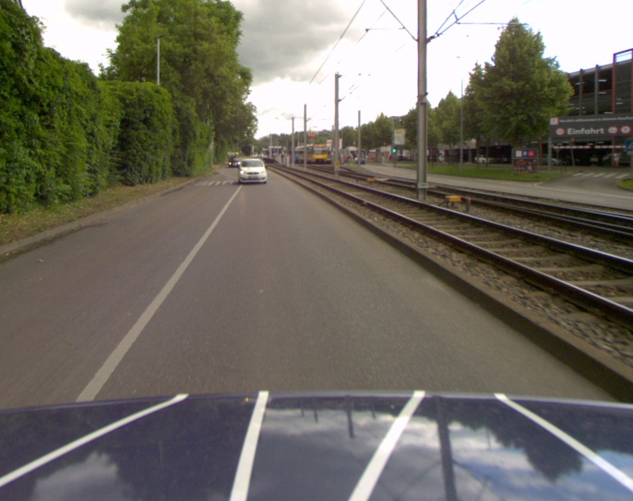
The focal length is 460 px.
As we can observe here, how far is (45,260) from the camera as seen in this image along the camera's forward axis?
7.52 metres

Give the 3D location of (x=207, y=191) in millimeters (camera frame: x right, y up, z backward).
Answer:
(-5555, 2953, -22443)

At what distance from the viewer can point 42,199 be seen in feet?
34.3

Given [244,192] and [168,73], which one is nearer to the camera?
[244,192]

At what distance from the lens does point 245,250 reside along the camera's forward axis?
8375mm

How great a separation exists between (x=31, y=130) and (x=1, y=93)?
1614mm

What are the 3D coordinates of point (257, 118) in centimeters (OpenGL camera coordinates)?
(-1051, 2251, -7584)

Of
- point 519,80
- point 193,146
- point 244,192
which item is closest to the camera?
point 244,192

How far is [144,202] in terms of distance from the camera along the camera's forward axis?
16.6m

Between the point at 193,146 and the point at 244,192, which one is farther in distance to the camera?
the point at 193,146

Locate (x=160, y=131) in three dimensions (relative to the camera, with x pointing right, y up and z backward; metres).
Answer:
(-7.41, 5.50, -20.36)

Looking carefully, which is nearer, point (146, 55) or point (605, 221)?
point (605, 221)

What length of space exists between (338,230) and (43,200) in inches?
284

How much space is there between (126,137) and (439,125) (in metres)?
45.3

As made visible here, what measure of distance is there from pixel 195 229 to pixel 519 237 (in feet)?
22.6

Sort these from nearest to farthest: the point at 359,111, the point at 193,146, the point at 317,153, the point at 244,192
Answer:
the point at 244,192 < the point at 193,146 < the point at 359,111 < the point at 317,153

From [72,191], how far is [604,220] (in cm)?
1342

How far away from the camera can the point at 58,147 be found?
10.4 meters

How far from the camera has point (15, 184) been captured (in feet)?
29.8

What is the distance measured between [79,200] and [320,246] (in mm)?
8100

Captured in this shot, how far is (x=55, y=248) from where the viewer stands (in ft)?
28.2

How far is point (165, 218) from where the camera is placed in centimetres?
1268

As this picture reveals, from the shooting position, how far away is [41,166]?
10087 millimetres
